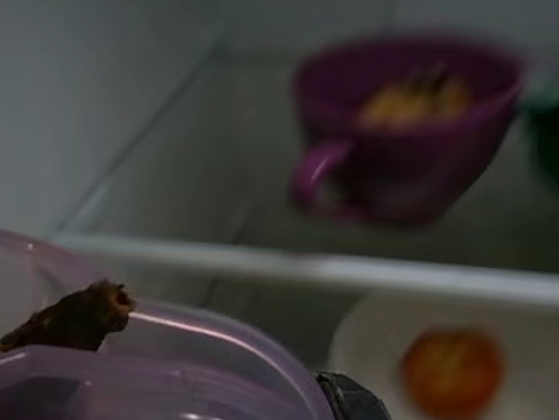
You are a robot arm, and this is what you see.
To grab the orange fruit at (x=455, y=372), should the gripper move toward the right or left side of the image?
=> right
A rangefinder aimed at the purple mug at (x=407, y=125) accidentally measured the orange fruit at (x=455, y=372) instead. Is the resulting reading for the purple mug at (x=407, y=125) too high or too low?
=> too high
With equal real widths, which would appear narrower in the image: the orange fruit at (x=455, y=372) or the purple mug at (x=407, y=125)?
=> the orange fruit
